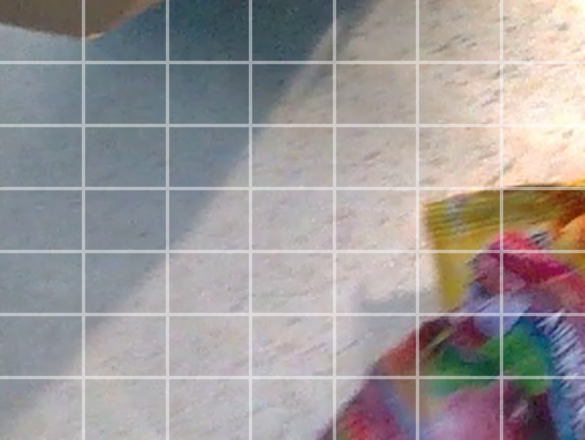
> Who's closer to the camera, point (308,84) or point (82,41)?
It looks like point (308,84) is nearer.
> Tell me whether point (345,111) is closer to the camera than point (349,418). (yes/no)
no
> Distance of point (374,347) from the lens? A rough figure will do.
The depth is 29cm.
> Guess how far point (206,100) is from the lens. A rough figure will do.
It's roughly 41cm from the lens.
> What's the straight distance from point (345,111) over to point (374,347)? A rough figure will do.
Somewhere around 10cm.
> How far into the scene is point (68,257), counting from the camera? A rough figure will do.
Maybe 48cm.
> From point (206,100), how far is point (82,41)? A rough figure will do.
About 18cm.
